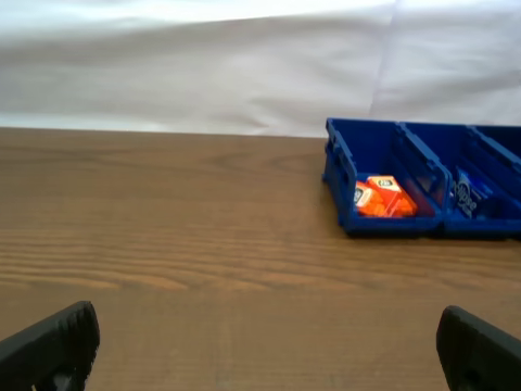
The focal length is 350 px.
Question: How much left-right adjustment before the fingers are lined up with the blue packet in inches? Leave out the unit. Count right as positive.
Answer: 8.9

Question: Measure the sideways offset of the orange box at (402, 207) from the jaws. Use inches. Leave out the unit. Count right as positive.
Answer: 5.4

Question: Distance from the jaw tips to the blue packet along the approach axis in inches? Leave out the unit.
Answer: 12.0

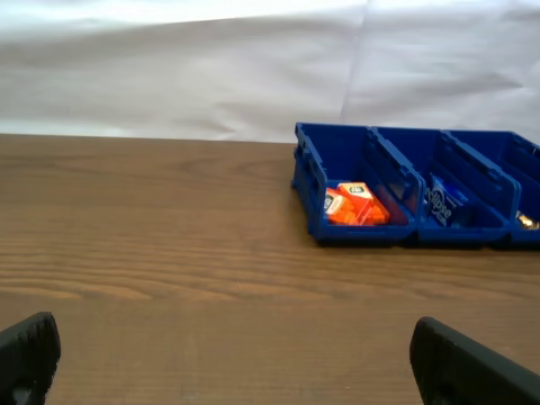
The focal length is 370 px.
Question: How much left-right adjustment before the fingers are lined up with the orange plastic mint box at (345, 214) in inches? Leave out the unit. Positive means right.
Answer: 4.2

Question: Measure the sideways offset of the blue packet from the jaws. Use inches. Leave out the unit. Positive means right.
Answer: 8.9

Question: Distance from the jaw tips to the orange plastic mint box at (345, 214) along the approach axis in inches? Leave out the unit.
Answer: 10.8

